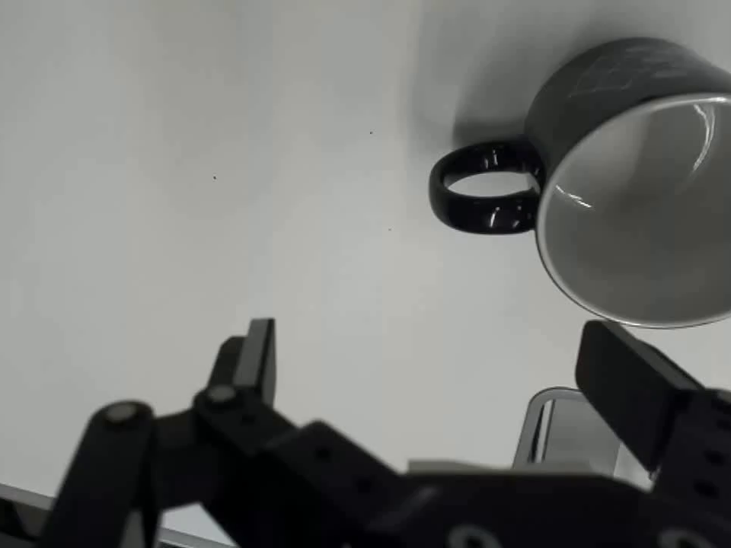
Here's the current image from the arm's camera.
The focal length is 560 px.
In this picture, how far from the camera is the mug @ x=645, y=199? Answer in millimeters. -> 284mm
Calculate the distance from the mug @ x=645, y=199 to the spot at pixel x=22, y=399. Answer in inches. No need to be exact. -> 20in
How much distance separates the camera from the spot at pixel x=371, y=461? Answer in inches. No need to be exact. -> 4in
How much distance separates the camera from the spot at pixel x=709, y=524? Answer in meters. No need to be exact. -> 0.08m
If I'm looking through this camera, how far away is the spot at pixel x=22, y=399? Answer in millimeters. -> 477mm
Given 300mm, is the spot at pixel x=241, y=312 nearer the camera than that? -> No
